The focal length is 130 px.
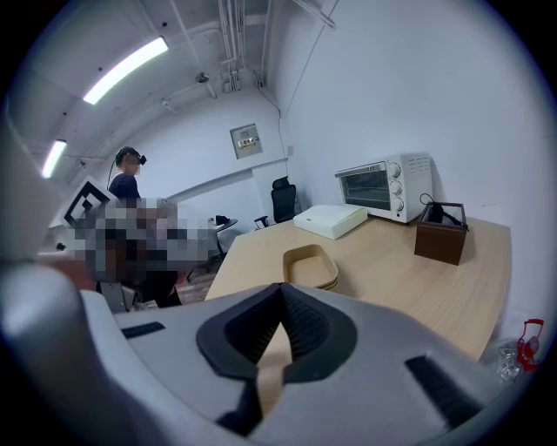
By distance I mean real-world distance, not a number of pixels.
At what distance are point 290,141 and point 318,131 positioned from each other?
1.00 metres

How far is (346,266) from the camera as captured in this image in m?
0.33

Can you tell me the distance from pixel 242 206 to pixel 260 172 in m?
0.72

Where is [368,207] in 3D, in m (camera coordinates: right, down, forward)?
(0.431, -0.056, 0.563)

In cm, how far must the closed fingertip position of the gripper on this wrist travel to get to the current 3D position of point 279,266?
33.8

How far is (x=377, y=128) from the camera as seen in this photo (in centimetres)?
56.8

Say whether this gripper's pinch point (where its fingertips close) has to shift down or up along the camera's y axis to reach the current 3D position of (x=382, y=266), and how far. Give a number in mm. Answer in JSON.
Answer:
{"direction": "down", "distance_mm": 69}

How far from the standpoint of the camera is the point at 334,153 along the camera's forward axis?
1.07 m

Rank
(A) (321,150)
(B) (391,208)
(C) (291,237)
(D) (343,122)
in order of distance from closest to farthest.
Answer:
1. (B) (391,208)
2. (C) (291,237)
3. (D) (343,122)
4. (A) (321,150)

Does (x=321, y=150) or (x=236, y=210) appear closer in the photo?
(x=321, y=150)

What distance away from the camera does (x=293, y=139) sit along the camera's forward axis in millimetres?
1875

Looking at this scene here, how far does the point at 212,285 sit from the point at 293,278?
295 mm

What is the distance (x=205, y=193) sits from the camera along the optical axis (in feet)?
7.27

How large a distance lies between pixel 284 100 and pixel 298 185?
1.45 meters

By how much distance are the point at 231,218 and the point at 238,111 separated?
2.03m

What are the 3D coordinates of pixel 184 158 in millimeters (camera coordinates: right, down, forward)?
(-1724, -1120, 1979)

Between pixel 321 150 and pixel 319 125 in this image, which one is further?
pixel 321 150

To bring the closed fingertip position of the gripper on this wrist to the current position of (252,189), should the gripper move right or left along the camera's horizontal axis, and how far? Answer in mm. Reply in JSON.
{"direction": "left", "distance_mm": 477}

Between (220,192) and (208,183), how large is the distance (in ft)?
0.95

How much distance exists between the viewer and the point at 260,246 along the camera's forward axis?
0.65 metres

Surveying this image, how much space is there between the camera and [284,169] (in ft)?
7.74

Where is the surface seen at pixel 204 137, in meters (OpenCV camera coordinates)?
(-1.345, -1.489, 1.974)

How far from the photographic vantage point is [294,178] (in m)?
2.38

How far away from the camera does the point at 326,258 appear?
313 mm

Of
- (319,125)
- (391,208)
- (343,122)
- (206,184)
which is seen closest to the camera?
(391,208)

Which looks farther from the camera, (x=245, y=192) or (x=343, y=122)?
(x=245, y=192)

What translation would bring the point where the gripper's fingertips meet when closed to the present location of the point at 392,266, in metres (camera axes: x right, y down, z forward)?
(0.296, 0.066, 0.156)
